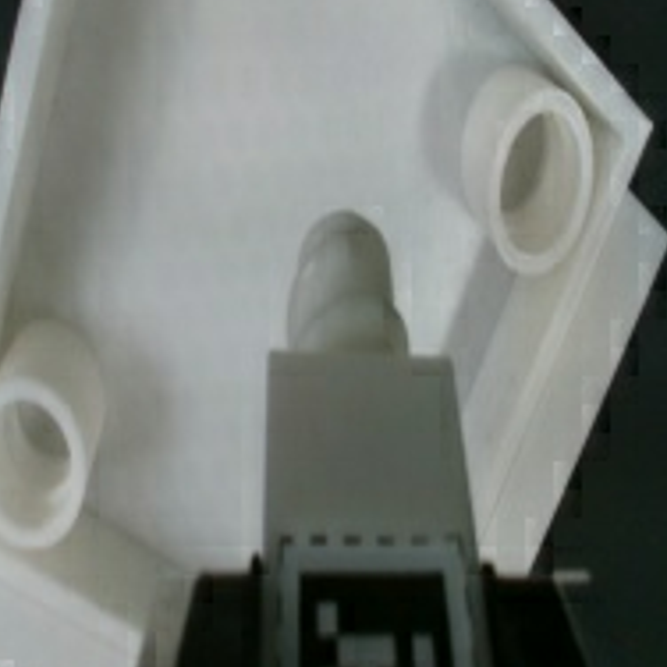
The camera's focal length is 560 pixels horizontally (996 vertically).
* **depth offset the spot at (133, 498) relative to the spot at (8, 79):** 2.3 in
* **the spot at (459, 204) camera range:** 7.7 in
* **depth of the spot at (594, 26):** 7.5 in
